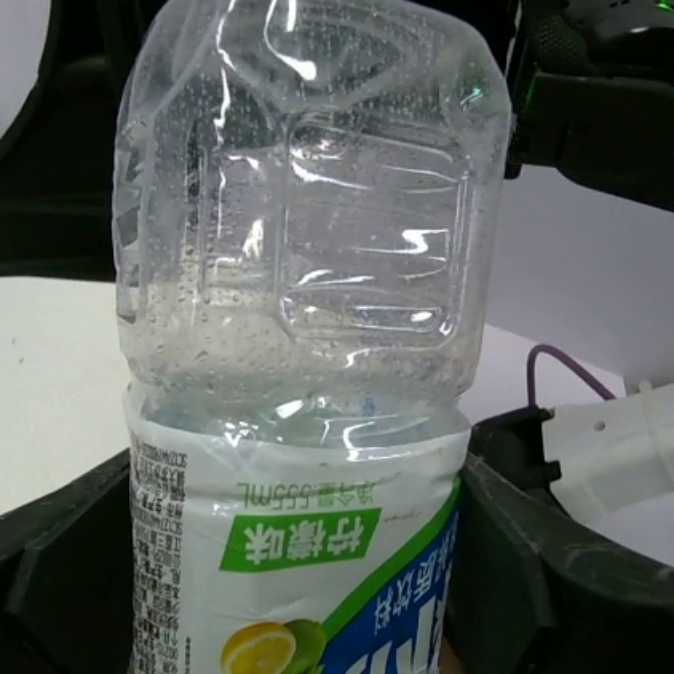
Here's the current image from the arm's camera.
The bottle has a depth from the camera of 105 mm.
Relative to the jaws, the side-to-side position of the bottle is 4 mm to the right.
